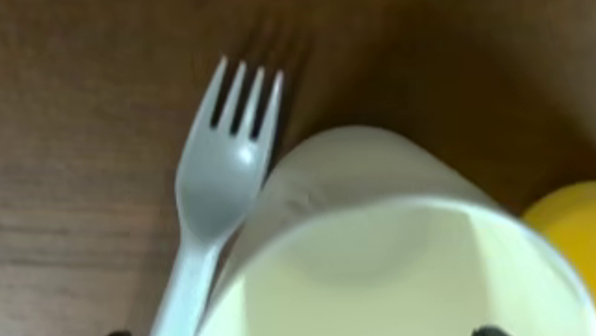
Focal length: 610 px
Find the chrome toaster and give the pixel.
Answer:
I don't see a chrome toaster.
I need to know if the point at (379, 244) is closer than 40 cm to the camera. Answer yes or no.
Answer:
yes
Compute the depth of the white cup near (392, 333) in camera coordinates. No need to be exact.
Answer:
approximately 17 cm
